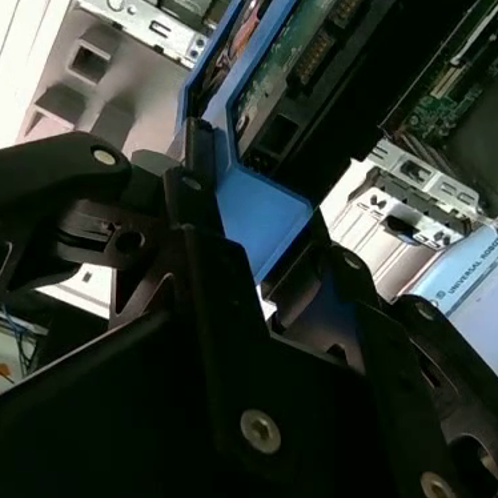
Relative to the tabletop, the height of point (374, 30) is 33.3 centimeters.
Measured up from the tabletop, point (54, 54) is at 0.0 centimeters.
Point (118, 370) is 40.8 centimeters above the tabletop.
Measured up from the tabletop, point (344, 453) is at 41.0 centimeters.
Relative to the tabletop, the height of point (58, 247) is 37.3 centimeters.
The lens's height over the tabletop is 45.9 centimeters.
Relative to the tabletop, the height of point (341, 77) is 33.3 centimeters.
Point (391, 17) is 33.4 centimeters above the tabletop.
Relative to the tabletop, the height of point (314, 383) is 39.9 centimeters.
